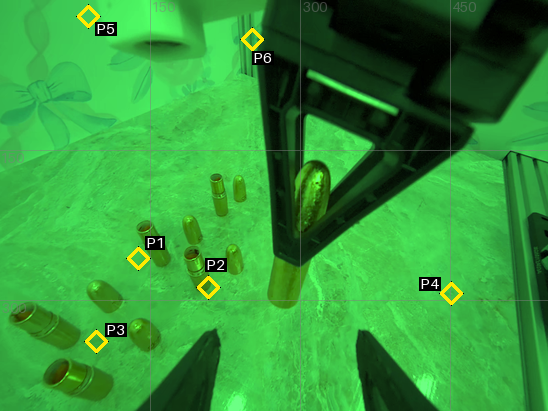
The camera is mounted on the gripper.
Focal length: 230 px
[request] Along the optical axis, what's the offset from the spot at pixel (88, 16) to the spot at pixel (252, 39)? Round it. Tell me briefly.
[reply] About 0.26 metres further away.
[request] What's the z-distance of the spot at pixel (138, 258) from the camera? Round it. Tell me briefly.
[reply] Estimated at 0.29 metres.
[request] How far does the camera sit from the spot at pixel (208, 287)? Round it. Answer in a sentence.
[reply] The depth is 0.27 metres.
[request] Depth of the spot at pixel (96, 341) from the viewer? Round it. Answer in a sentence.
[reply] I'd estimate 0.23 metres.
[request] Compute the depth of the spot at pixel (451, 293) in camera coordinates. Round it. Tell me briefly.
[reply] About 0.26 metres.
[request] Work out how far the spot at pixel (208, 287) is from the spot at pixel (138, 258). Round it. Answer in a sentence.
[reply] It's about 0.10 metres.
